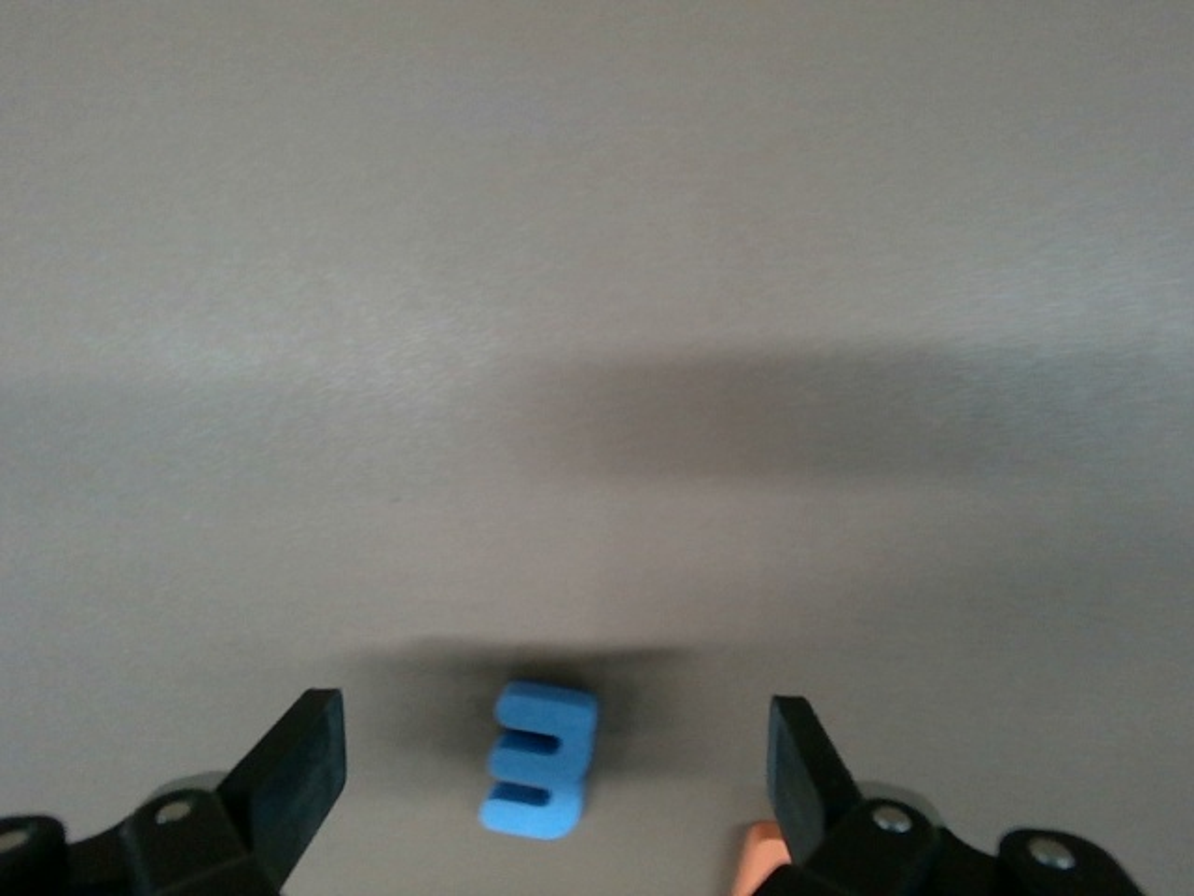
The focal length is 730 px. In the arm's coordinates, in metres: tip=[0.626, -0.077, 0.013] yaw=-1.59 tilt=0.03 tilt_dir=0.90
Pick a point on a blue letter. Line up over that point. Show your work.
Blue letter: pixel (541, 758)
Where the gripper would land: (561, 709)
Offset right in the picture ~ -0.005 m
Offset up in the picture ~ -0.013 m
Picture right, in the arm's axes = (cos(yaw), sin(yaw)) = (cos(-1.59), sin(-1.59)) = (-0.019, -1.000)
Picture up, in the arm's axes = (-sin(yaw), cos(yaw)) = (1.000, -0.019)
Move = offset right * picture right + offset up * picture up = -0.005 * (-0.019, -1.000) + (-0.013) * (1.000, -0.019) = (-0.013, 0.005) m
Target = tip + move = (0.626, -0.077) + (-0.013, 0.005) = (0.613, -0.072) m
Distance to move = sqrt((-0.013)**2 + 0.005**2) = 0.014 m
Lined up to begin with (within 0.02 m)? 0.014 < 0.02, so yes
